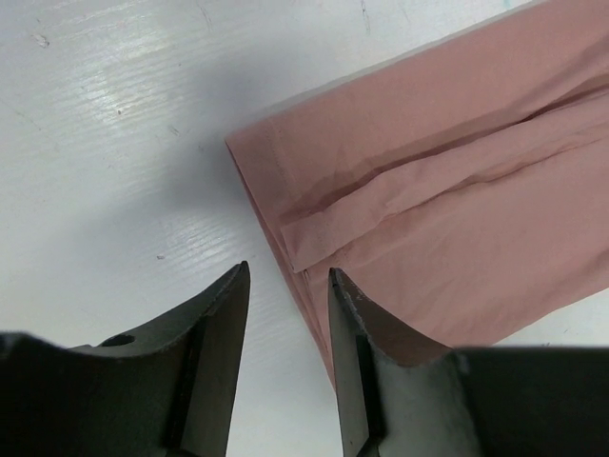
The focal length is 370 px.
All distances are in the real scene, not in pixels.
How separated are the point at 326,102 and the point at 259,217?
7.5 centimetres

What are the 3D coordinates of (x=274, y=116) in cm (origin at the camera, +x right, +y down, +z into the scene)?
(-1.5, -6.1, 19.8)

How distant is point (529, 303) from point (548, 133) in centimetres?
13.8

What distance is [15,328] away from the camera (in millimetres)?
205

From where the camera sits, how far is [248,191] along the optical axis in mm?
211

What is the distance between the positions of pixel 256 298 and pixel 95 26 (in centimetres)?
16.5

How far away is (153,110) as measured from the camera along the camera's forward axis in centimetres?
18.5

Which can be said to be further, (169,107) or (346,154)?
(346,154)

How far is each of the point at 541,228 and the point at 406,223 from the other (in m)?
0.121

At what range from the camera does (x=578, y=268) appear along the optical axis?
0.293 metres

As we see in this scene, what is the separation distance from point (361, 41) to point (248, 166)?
90 mm

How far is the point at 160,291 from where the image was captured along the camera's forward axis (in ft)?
0.716

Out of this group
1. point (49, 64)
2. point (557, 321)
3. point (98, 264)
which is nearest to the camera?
point (49, 64)

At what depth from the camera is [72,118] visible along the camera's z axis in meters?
0.177

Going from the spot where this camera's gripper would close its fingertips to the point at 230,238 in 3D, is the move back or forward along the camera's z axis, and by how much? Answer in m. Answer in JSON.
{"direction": "forward", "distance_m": 0.068}

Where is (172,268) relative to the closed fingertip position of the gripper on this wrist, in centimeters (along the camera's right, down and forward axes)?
(-7.0, 0.4, 6.6)

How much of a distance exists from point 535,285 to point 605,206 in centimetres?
7.7

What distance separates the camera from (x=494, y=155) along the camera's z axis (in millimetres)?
235

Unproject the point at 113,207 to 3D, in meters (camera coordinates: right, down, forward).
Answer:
(-0.100, -0.013, 0.196)

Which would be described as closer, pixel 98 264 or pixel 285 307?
pixel 98 264

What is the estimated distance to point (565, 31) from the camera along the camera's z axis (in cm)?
22.4

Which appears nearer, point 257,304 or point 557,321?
point 257,304

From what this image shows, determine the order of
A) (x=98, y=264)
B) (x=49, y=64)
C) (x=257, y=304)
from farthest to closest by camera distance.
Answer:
(x=257, y=304) > (x=98, y=264) > (x=49, y=64)

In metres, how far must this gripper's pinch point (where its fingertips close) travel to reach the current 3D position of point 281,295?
0.094

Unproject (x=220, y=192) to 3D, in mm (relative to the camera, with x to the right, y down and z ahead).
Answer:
(-46, -21, 207)

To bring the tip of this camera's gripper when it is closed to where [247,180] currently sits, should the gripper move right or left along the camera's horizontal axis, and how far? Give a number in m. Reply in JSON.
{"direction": "left", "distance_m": 0.024}

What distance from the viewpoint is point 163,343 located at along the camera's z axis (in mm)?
72
